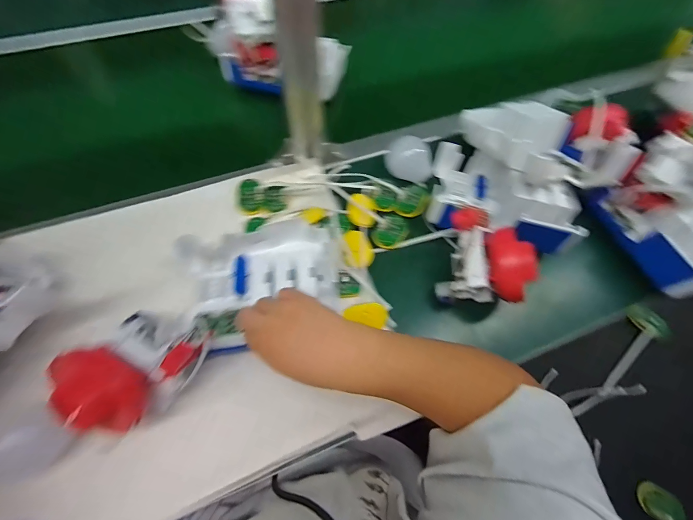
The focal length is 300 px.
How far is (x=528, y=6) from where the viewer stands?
1267mm

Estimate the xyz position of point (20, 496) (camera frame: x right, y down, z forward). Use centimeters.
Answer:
(-29.8, 21.6, 27.8)

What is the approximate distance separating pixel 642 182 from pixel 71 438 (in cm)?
72.0

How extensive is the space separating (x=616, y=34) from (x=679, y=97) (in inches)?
46.48

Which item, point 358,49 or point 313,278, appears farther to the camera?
point 358,49

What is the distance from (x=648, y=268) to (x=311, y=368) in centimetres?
45.0

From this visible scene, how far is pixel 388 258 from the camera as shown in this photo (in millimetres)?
430

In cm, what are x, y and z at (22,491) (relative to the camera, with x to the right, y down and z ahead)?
(-29.7, 21.2, 27.9)

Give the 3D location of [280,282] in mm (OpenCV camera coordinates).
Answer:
(-70, 24, 319)

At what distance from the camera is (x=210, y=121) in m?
0.614

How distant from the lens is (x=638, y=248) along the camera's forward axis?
0.401 meters

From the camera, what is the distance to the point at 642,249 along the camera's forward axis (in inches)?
15.64

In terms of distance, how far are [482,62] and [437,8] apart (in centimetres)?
18.3

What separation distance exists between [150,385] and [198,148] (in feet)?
1.600

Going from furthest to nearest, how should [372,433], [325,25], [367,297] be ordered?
[325,25] > [367,297] > [372,433]

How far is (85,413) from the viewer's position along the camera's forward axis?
264mm

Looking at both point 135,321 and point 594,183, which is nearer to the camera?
point 135,321

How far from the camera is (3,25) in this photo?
79.1cm

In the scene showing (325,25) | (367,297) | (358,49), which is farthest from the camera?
(358,49)

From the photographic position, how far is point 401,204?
0.431m

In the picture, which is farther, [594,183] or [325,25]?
[325,25]

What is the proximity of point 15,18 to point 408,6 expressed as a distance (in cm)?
103.5

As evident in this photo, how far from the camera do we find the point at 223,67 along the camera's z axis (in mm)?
496
